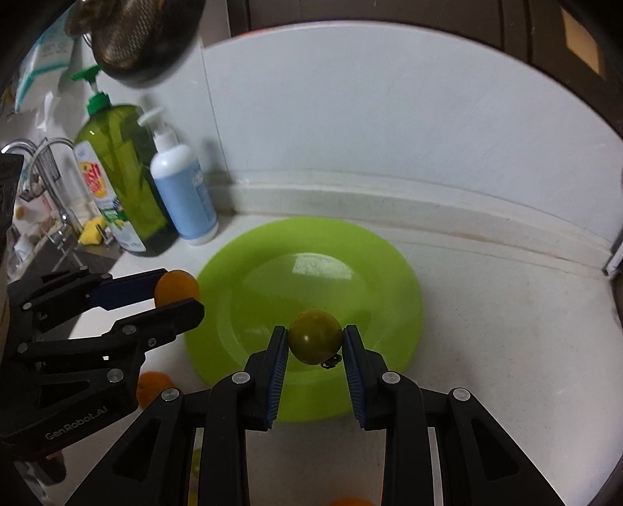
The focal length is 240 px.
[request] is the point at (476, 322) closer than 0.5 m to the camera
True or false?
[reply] true
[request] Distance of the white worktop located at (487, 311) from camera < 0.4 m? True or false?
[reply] true
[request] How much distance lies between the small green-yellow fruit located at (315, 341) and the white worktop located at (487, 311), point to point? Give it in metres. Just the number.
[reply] 0.20
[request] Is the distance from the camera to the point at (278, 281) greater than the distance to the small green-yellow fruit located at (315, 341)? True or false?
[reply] true
